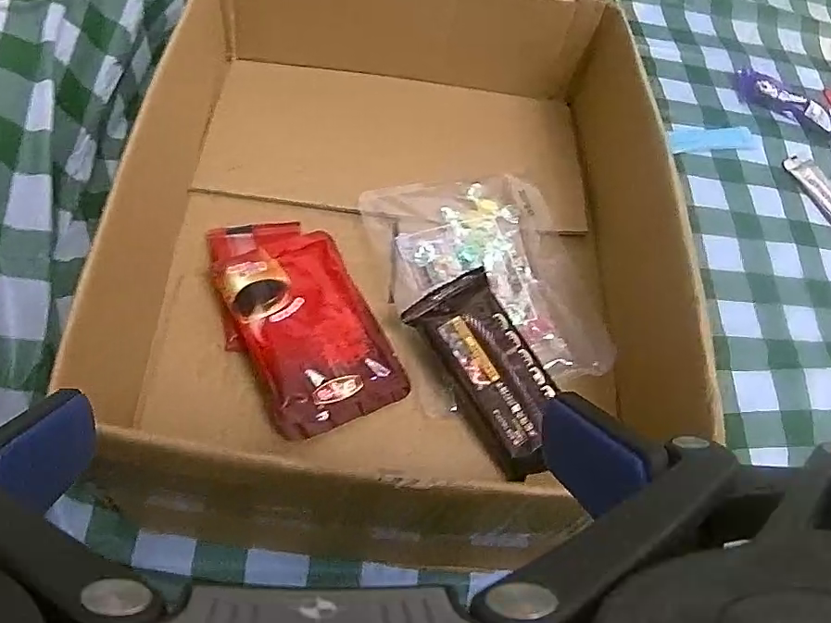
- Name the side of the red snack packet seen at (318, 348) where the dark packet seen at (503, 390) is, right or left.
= right
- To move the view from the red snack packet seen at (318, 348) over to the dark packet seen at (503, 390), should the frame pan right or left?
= right
